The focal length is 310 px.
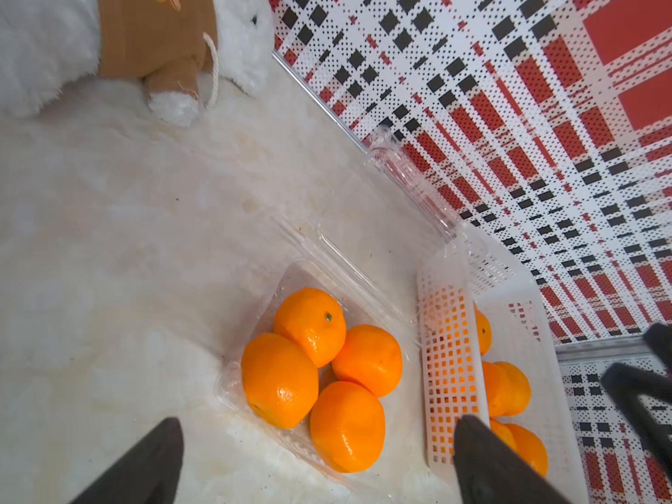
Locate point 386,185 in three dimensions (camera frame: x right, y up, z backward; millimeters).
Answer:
(87, 110, -559)

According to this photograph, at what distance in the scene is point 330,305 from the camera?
1.016 feet

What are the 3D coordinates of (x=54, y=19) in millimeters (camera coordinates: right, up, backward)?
(-196, 151, -207)

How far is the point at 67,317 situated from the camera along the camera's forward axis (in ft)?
0.694

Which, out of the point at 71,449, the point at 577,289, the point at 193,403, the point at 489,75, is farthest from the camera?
the point at 577,289

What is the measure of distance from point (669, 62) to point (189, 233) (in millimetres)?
597

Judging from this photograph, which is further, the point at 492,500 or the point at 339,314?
the point at 339,314

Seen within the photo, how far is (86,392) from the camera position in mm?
206

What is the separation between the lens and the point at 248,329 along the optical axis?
30.2 centimetres

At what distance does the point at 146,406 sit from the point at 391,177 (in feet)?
1.632

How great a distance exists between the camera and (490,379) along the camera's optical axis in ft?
1.449

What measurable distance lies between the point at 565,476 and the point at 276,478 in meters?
0.416

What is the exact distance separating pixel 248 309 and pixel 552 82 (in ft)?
1.639

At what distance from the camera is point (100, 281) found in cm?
23.1

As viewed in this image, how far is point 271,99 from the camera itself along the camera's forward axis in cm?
43.0

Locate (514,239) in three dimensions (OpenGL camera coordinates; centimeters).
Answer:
(37.3, 2.5, -68.1)

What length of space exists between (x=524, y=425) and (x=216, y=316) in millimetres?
496

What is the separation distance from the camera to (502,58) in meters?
0.450

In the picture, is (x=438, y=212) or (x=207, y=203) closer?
(x=207, y=203)

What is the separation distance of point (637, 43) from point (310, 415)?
0.562 m

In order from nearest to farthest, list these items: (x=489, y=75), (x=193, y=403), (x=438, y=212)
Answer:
(x=193, y=403)
(x=489, y=75)
(x=438, y=212)

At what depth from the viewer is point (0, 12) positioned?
0.580 feet

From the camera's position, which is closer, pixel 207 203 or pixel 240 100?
pixel 207 203
